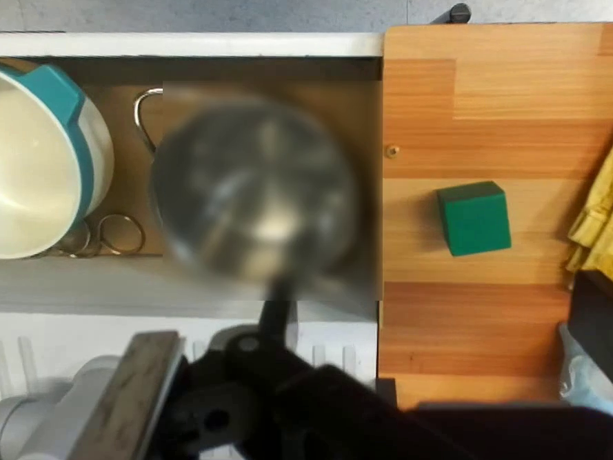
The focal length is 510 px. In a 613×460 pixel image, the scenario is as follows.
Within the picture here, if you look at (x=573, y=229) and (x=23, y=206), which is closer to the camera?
(x=573, y=229)

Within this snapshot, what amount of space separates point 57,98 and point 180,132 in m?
0.07

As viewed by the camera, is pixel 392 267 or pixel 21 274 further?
pixel 21 274

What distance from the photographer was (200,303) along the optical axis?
33.1 cm

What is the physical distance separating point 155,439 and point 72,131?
279 millimetres

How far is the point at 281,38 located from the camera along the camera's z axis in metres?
0.27

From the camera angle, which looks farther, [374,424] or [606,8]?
[606,8]

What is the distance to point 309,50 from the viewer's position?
0.27 m

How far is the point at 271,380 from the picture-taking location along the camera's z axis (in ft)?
0.33

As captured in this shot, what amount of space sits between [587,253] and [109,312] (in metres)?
0.28

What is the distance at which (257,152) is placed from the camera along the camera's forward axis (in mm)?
328

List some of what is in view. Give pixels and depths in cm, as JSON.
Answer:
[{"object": "green cube", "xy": [476, 221], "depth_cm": 24.1}, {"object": "bench", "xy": [498, 319], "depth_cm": 28.1}, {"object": "sink", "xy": [147, 44], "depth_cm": 28.0}]

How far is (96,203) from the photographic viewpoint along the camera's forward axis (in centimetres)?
37.0

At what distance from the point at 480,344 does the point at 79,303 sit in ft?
0.82

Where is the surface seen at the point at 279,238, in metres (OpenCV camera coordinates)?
(-0.018, 0.006, 0.347)

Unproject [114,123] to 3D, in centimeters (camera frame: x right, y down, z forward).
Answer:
(-13.6, -7.7, 37.8)

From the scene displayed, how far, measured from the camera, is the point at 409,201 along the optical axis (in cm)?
27.0

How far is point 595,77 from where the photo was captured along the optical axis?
0.24 metres
